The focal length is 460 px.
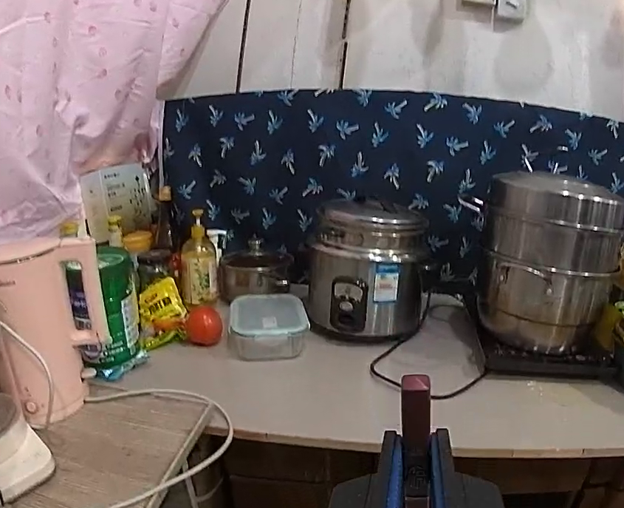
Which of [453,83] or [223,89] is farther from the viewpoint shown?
[223,89]

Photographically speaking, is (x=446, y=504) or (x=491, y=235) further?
(x=491, y=235)

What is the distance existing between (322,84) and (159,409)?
905 millimetres

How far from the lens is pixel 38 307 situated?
0.541 m

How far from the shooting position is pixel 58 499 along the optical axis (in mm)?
417

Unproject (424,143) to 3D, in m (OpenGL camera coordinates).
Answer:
(0.259, 0.271, -1.050)

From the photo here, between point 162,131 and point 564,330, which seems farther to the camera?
point 162,131

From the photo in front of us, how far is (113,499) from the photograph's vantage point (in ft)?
1.410

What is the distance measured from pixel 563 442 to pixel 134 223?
3.420 ft

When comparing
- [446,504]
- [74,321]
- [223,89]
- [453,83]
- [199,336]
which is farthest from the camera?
[223,89]

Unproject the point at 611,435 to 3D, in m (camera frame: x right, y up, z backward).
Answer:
(0.469, -0.283, -0.564)

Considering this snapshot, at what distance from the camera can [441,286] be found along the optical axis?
3.841 feet

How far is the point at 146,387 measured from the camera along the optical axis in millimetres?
725

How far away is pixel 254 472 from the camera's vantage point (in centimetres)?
78.1

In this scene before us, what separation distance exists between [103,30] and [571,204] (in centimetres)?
99.0

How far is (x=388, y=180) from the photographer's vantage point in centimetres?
109.3

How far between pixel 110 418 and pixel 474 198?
36.14 inches

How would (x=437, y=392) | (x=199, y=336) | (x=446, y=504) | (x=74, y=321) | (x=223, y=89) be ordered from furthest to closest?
1. (x=223, y=89)
2. (x=199, y=336)
3. (x=437, y=392)
4. (x=74, y=321)
5. (x=446, y=504)

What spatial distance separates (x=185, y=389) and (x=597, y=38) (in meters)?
1.337

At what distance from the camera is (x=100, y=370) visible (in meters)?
0.720

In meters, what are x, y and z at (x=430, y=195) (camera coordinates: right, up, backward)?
(0.286, 0.147, -1.083)

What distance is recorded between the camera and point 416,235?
888mm

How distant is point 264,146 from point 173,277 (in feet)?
1.319
